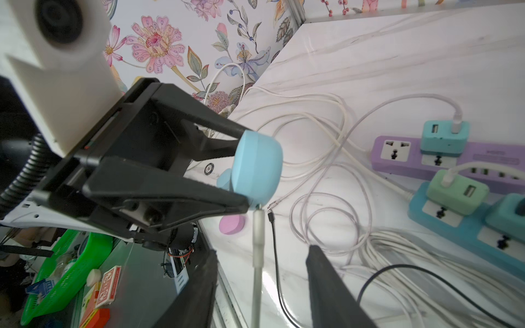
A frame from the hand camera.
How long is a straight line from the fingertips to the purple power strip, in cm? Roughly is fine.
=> 29 cm
